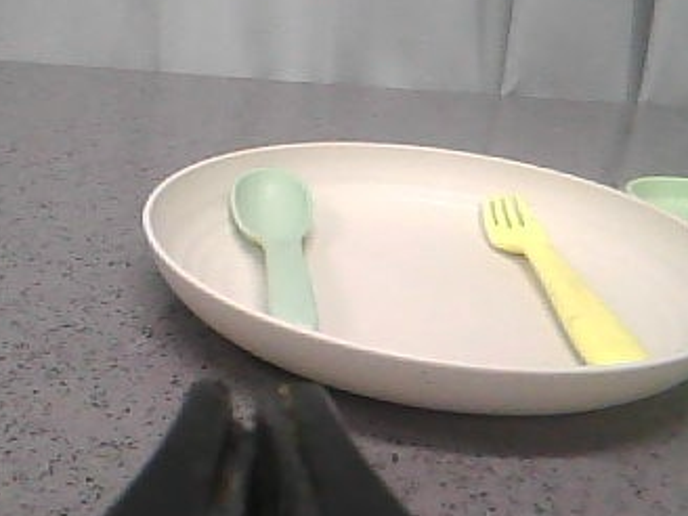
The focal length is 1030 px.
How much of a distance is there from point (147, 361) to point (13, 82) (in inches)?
15.85

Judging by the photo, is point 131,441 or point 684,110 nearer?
point 131,441

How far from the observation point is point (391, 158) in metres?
0.50

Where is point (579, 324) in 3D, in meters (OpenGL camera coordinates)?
(0.084, -0.023, -0.376)

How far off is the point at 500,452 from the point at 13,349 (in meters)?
0.16

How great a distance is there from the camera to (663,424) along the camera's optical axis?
34.2 cm

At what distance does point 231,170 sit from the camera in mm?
454

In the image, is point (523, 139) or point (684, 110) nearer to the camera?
point (523, 139)

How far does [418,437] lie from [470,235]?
170 mm

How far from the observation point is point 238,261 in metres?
0.41

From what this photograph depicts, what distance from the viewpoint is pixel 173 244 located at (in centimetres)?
39.1

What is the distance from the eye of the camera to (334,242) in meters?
0.45

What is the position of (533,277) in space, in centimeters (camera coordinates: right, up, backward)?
(7.8, -0.8, -43.3)

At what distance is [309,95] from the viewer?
2.396ft

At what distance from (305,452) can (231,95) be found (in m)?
0.62

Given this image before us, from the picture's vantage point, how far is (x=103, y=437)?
0.30 metres

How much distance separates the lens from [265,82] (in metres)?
0.75

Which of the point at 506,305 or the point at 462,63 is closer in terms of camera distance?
the point at 506,305

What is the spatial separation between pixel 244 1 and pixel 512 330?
439 millimetres

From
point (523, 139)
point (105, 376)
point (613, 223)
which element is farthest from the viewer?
point (523, 139)

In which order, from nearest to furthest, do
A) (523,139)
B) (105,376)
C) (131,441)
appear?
(131,441) → (105,376) → (523,139)

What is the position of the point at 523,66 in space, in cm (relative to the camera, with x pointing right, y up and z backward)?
(13.5, 14.5, -78.6)

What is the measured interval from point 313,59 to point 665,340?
44.6 cm
